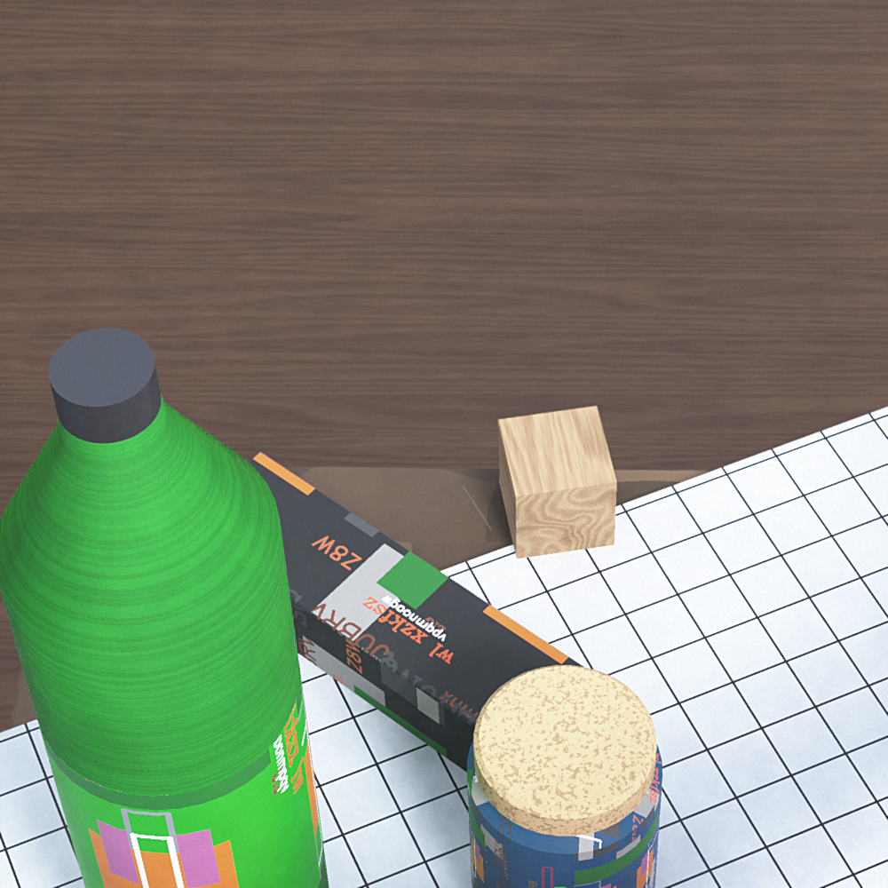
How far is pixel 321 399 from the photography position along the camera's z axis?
223.7 centimetres

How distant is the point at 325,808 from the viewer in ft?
3.12

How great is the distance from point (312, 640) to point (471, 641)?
70 mm

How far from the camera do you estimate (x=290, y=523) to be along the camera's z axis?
994 mm

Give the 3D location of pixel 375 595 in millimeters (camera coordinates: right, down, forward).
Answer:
(-27, 60, 969)

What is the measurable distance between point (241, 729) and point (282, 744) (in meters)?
0.03

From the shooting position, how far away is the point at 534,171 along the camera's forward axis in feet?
7.95

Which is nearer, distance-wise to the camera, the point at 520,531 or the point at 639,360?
the point at 520,531

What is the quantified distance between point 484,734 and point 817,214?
1600mm

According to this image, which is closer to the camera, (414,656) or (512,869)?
(512,869)

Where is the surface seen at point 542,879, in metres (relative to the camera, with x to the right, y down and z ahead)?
(0.034, 0.153, 0.852)

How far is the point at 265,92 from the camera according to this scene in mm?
2512

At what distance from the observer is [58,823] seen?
95.0 cm

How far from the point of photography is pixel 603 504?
1007 millimetres

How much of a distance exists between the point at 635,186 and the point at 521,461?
1.43 meters

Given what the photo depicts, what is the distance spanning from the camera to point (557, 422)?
40.13 inches
